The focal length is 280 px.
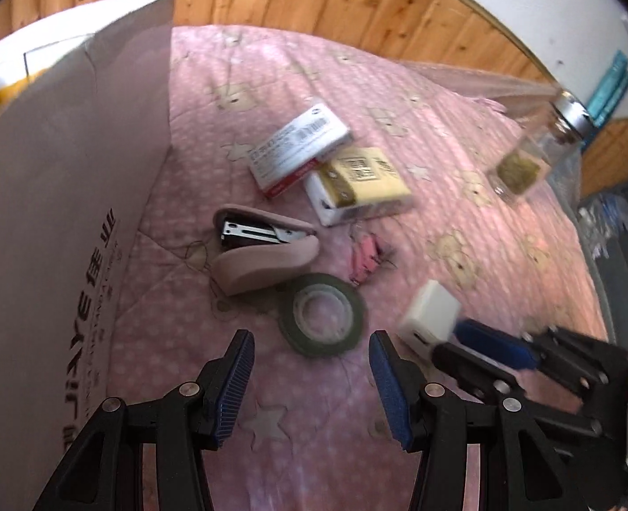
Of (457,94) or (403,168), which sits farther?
(457,94)

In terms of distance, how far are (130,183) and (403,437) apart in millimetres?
160

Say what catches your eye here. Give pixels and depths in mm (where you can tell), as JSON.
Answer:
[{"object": "charger", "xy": [431, 313], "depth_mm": 149}, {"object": "green tape roll", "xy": [322, 322], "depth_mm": 152}, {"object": "yellow box", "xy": [362, 183], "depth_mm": 182}, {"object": "glass jar", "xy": [532, 156]}, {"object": "cardboard container", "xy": [45, 192]}, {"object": "white-and-red box", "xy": [300, 147], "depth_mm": 168}]

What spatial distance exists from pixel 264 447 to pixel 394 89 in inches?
17.85

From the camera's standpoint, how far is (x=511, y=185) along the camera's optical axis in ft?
0.970

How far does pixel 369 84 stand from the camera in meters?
0.339

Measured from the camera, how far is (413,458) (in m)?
0.126

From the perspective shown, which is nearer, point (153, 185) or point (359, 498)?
point (359, 498)

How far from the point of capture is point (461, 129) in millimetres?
372

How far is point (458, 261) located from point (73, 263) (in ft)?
0.827

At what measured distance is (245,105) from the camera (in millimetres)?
228

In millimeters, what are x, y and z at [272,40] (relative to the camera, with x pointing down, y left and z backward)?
(-336, 62, -330)

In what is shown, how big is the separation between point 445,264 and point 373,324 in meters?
0.091

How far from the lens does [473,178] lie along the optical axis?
29.6 centimetres

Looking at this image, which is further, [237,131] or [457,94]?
[457,94]

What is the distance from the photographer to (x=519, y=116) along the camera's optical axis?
52.5 cm

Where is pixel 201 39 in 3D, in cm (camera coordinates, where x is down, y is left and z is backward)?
(-32.4, 16.5, -29.0)

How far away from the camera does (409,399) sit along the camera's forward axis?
0.072m
